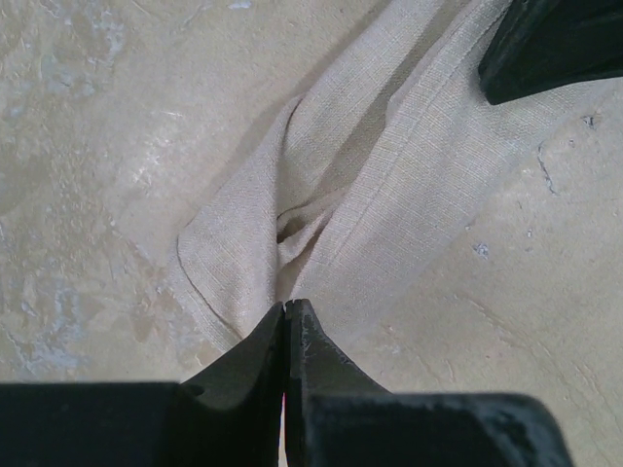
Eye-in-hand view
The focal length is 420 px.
Based on this photo, what's the distance between pixel (157, 212) and pixel (462, 112) in mm? Use a full sentence.
The distance from pixel (157, 212) to pixel (462, 112) is 142 mm.
Based on this photo, what's the distance between pixel (362, 126) and pixel (40, 279) in mm? Use a full sentence.
The distance from pixel (362, 126) to pixel (40, 279) is 177 mm.
Based on this photo, what's the distance between pixel (319, 133) and pixel (213, 296) in mm? Use a full sentence.
The distance from pixel (319, 133) to pixel (213, 296) is 79 mm.
